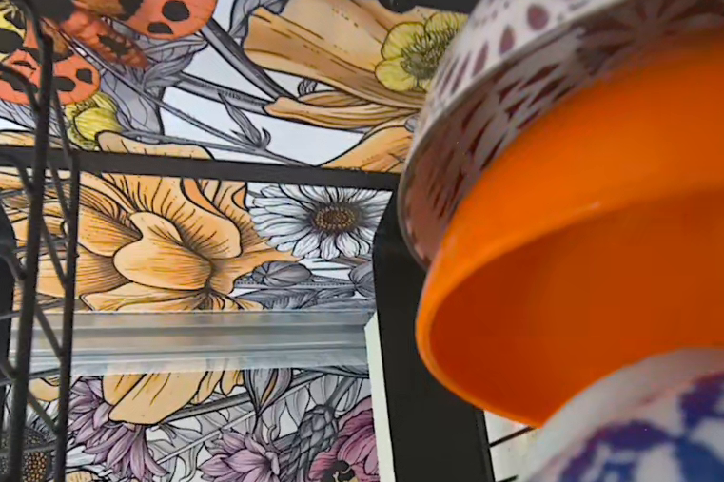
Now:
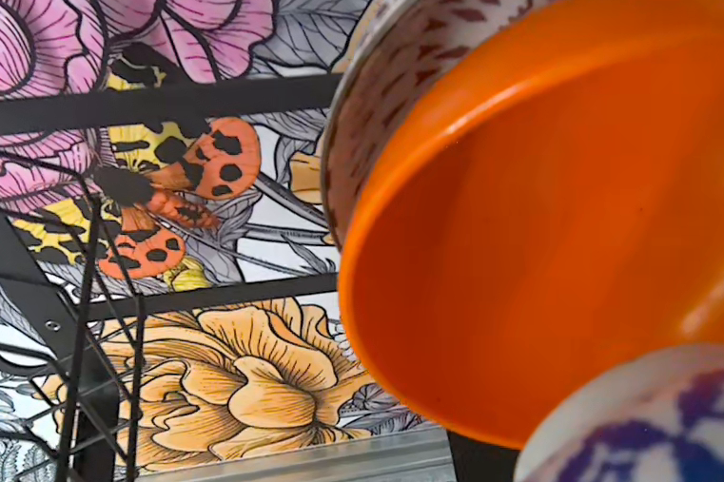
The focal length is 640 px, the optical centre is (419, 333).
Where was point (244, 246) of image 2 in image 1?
[172, 96]
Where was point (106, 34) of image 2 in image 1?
out of view
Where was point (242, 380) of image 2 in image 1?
[135, 235]
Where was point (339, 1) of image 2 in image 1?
out of view
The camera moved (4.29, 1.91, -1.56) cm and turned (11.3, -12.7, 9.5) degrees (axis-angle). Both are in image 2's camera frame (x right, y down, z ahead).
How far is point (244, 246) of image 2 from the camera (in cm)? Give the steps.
In image 1: (172, 96)
Lens distortion: small, but non-square pixels can throw off triangulation
Depth ≈ 38.4 cm
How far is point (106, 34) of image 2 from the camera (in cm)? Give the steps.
In image 1: out of view, so can't triangulate
Depth ≈ 26.4 cm
